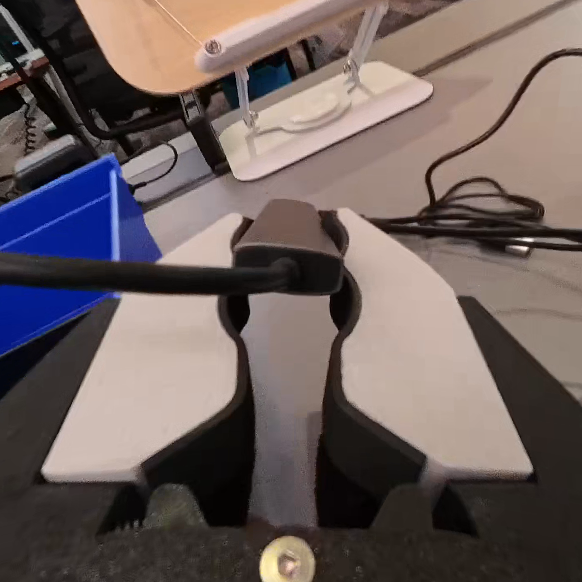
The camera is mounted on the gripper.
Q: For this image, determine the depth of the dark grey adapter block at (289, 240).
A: 0.089 meters.
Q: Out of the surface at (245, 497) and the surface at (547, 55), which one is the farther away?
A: The surface at (547, 55).
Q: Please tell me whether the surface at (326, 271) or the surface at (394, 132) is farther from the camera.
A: The surface at (394, 132).
